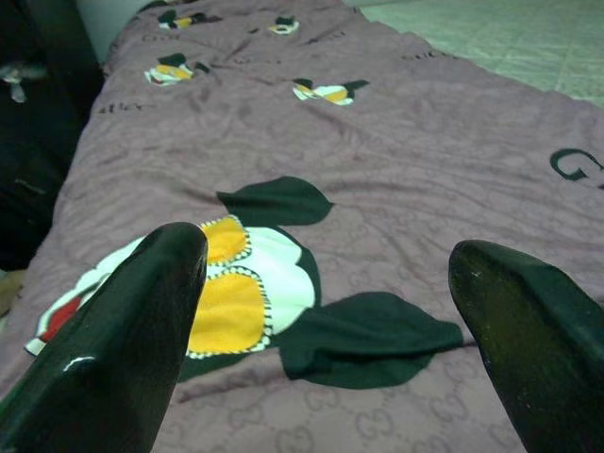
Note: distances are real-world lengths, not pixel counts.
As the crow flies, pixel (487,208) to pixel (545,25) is 855 millimetres.
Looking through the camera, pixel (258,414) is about 179 millimetres away.
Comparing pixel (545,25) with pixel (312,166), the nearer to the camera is pixel (312,166).
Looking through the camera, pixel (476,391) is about 192 millimetres away.
